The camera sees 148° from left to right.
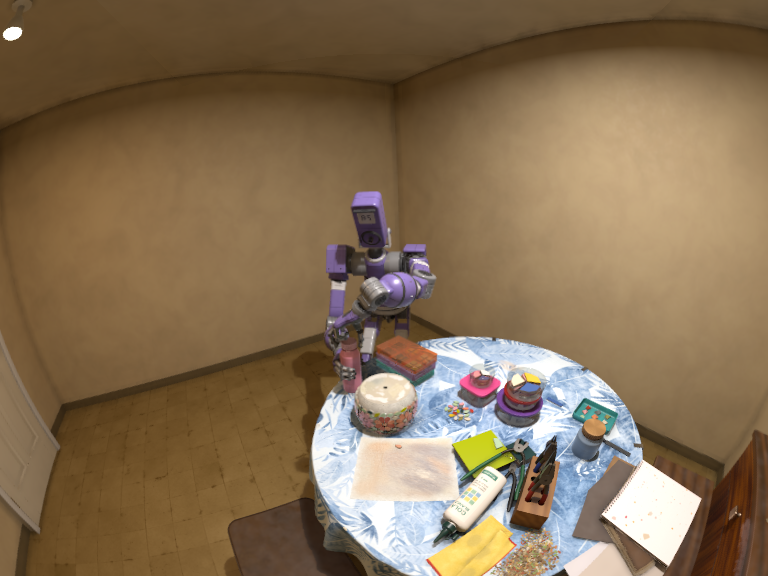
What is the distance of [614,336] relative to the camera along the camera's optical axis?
148.8 cm

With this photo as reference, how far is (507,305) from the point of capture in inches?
86.89

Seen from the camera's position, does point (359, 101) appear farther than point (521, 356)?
Yes

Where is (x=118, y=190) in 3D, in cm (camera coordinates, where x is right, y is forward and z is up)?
(-203.8, 155.8, 74.8)

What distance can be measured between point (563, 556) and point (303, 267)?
267.0 cm

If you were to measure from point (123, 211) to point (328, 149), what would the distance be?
1858mm

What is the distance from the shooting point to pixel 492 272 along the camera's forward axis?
89.26 inches

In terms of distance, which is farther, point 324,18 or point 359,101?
point 359,101

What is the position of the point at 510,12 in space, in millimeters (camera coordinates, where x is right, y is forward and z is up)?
(751, 1114, 1635)

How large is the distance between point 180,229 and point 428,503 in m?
2.408

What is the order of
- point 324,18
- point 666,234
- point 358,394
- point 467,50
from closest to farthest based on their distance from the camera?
point 358,394, point 666,234, point 324,18, point 467,50

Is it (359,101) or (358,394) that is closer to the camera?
(358,394)

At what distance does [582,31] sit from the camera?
1.058m

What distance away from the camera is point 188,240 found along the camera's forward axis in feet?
6.607

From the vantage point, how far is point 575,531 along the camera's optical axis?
0.425 m

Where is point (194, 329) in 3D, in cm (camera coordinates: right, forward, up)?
(-163.6, 220.1, -35.8)

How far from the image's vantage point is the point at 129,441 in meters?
1.418

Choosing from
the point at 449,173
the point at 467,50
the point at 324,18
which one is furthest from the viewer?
the point at 449,173

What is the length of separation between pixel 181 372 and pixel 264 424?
1.088m

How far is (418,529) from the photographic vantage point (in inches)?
20.67

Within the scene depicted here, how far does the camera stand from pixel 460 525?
0.495 m

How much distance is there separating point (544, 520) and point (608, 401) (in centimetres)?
60.8

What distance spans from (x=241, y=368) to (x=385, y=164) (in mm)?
2429
